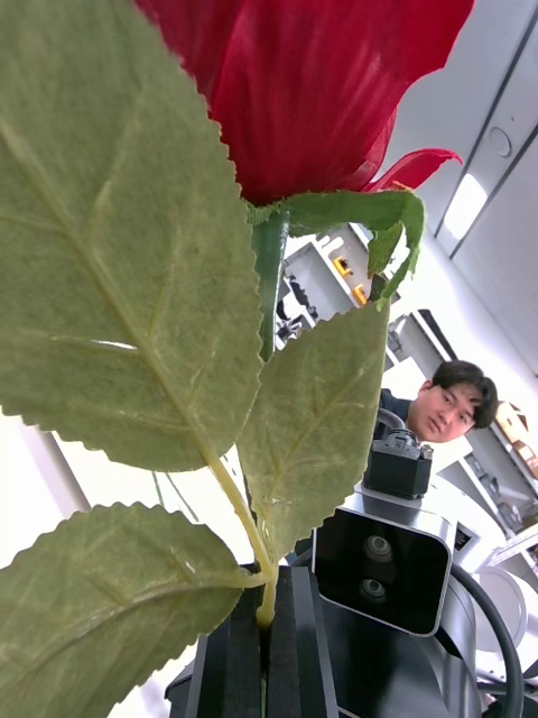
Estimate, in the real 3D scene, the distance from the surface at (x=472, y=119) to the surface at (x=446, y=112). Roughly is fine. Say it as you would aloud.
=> thirty-four centimetres
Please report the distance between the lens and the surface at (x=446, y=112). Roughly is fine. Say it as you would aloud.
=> three hundred sixty-three centimetres
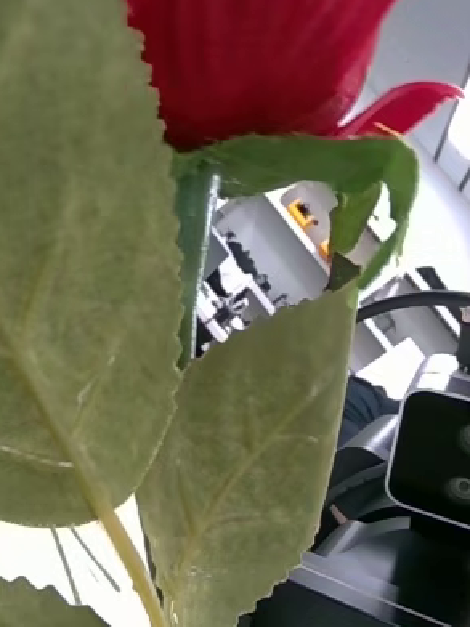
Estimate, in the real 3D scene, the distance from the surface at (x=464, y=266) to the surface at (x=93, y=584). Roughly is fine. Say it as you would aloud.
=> five hundred twenty-five centimetres
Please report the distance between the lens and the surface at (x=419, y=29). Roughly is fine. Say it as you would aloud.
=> four hundred forty-two centimetres
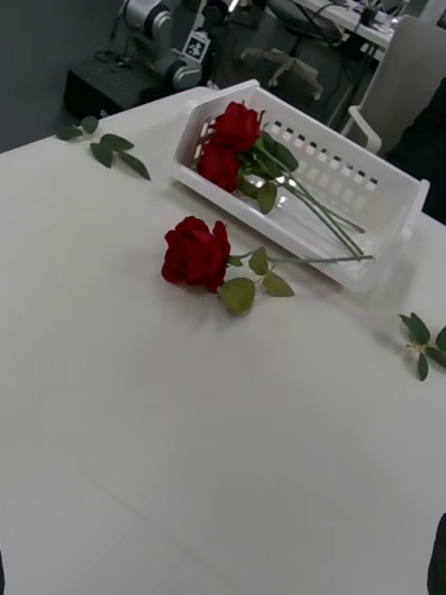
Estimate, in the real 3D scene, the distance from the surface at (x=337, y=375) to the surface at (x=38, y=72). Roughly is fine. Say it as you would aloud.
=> two hundred fifty-two centimetres
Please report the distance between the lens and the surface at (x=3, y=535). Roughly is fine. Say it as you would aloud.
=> thirty-seven centimetres
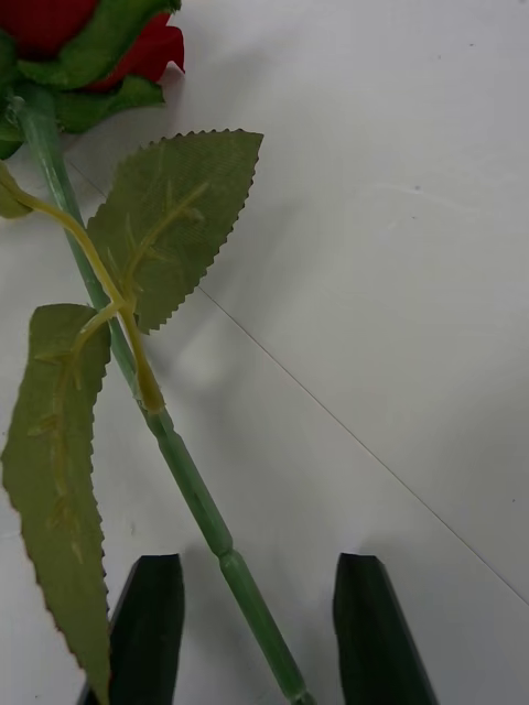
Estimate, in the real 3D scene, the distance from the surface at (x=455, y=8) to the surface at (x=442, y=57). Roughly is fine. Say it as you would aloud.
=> two centimetres
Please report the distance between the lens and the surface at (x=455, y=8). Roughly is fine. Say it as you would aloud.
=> fifteen centimetres
